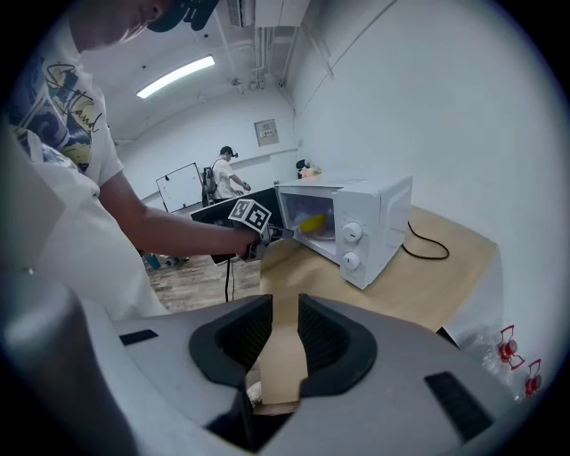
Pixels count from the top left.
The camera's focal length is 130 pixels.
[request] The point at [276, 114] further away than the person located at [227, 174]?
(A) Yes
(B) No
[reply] A
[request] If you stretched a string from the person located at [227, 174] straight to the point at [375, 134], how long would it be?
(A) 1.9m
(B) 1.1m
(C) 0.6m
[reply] A
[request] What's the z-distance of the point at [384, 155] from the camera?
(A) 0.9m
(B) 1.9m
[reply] A
